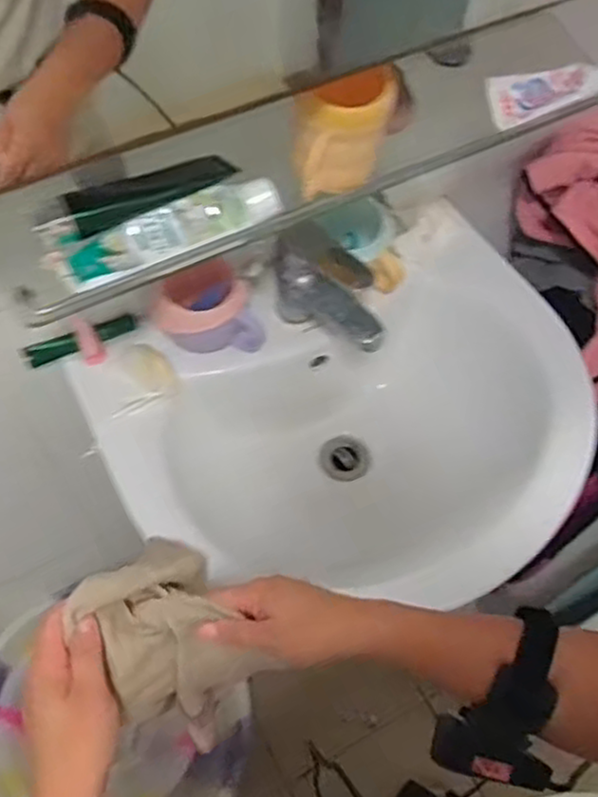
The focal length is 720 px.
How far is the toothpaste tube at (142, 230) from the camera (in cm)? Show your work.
Endpoints: (41, 261), (282, 202)
True size: about 20.1 cm
Apparent size = sqrt((282 - 41)^2 + (261 - 202)^2) = 248 px
Depth = focal length * true size / apparent size = 720 * 20.1 / 248 = 58.4 cm
